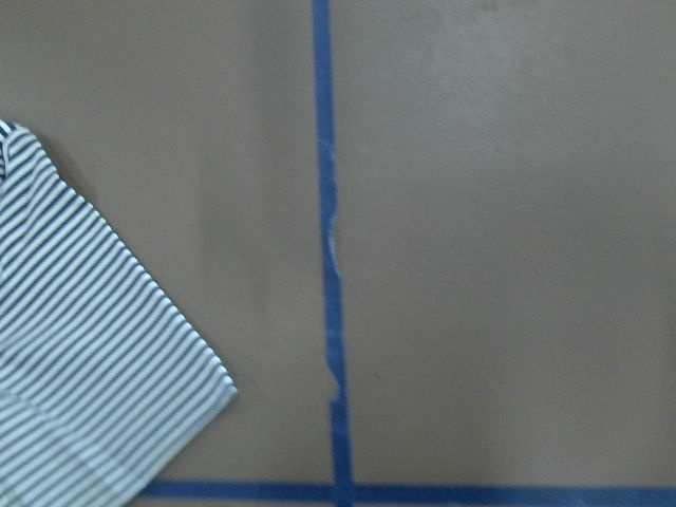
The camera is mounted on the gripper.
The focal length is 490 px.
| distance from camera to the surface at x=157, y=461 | 253 mm. |
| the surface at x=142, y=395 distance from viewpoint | 258 mm. |
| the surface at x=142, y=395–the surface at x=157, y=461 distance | 35 mm. |
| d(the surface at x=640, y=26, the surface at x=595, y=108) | 47 mm. |
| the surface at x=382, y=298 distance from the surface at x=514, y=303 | 63 mm. |
